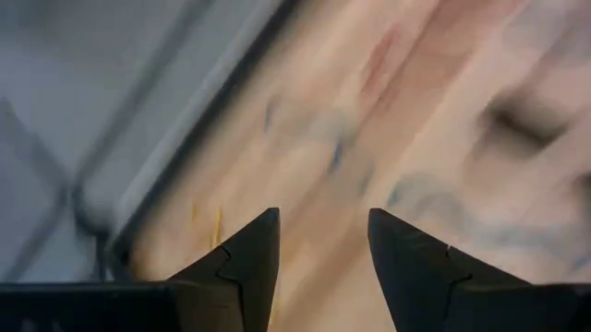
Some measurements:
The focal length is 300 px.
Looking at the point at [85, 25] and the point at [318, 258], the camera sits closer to the point at [318, 258].
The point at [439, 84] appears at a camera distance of 27 cm.
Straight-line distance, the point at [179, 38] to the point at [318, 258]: 32 cm.
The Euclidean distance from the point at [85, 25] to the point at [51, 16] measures 8 cm.
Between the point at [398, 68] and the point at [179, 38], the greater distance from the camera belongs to the point at [179, 38].
